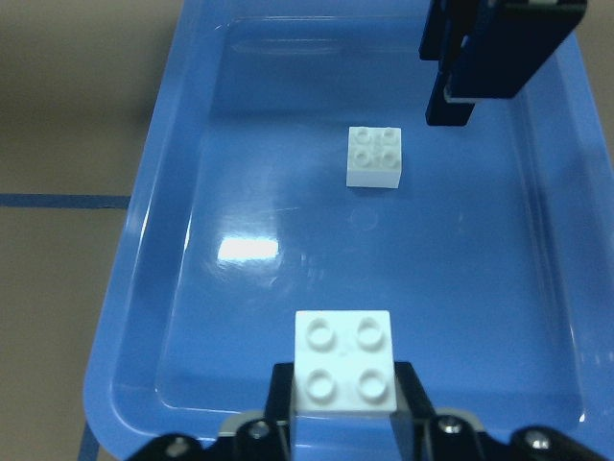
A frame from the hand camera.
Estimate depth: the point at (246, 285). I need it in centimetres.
25.8 centimetres
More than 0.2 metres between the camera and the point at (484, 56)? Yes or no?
no
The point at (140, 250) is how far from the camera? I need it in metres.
0.243 metres
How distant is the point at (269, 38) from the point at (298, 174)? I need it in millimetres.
125 millimetres
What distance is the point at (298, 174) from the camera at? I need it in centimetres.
28.8 centimetres
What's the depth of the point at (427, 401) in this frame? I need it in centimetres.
12.9 centimetres
